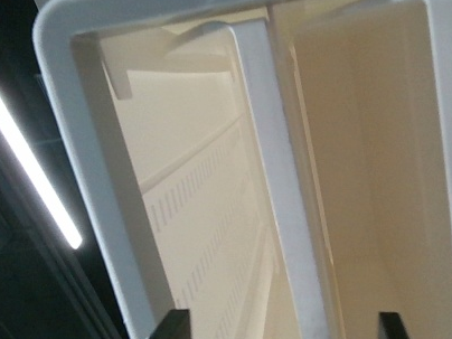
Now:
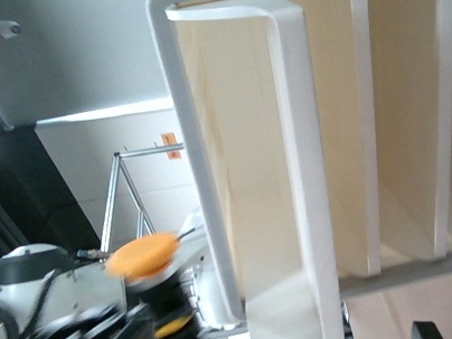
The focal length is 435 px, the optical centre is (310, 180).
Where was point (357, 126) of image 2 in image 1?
[450, 257]
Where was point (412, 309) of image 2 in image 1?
out of view
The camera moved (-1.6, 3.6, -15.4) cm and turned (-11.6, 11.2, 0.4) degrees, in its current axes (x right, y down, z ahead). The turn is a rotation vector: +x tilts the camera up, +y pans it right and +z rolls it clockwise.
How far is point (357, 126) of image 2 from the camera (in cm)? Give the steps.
In image 1: (450, 257)
Lens distortion: small
Without the rotation = (450, 257) rotated by (11.6, -11.2, -0.4) degrees = (359, 166)
Shift in y = 166 − 126 = 40 px
Pixels from centre = 166 − 180 = -14 px
Depth = (focal length × move down − pixels from centre × move ahead) ÷ shift = (435 × 3.6 − (-14) × (-15.4)) ÷ 40 = (1566 − 215.6) ÷ 40 = 1350.4 ÷ 40 = 33.8 cm
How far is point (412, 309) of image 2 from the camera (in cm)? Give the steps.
In image 1: out of view, so can't triangulate
Estimated depth ≈ 80.0 cm
